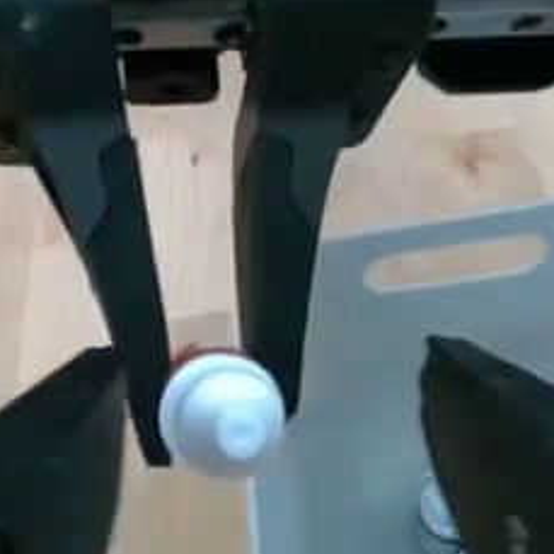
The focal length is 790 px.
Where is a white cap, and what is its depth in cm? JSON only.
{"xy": [223, 407], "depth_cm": 10.8}
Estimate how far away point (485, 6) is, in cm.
15.4
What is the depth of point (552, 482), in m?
0.074
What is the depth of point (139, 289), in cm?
12.9
